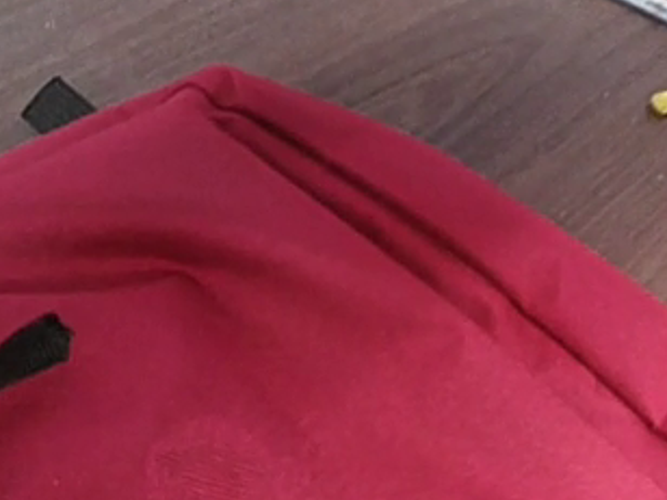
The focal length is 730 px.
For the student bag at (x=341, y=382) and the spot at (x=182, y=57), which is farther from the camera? The spot at (x=182, y=57)
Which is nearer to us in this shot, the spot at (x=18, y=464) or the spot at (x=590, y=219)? The spot at (x=18, y=464)
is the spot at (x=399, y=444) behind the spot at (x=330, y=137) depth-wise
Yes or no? No
